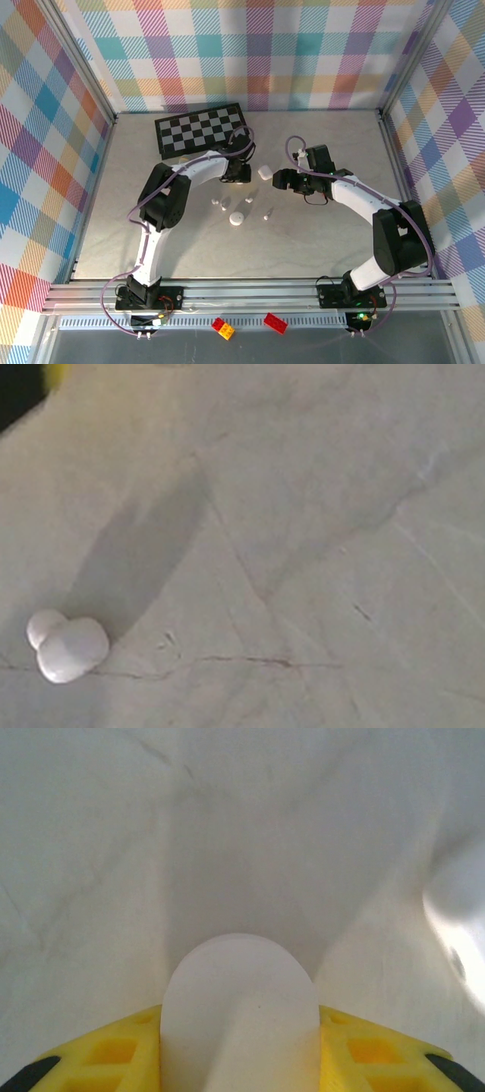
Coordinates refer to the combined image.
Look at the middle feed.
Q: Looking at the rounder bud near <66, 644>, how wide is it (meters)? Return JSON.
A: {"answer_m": 0.019}
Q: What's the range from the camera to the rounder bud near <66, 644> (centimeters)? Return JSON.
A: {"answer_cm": 21.7}
